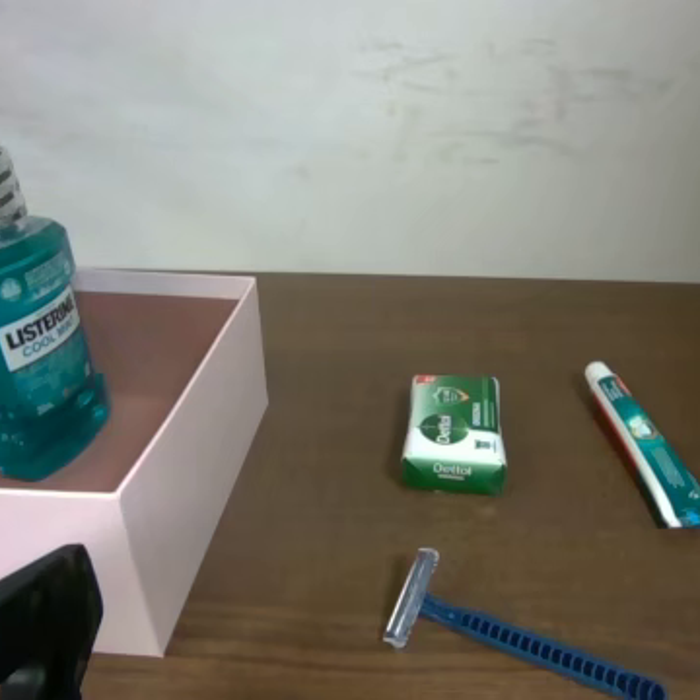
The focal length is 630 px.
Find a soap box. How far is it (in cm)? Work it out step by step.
Pixel: (452, 450)
Edge pixels: (407, 434), (500, 434)
Size in pixels = 500 - 407 = 93 px
Real size ≈ 5.3 cm
Depth = focal length × real size / size in pixels = 630 × 5.3 / 93 = 35.9 cm
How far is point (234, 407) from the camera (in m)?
0.35
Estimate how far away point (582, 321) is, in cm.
55.0
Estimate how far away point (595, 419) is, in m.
0.42
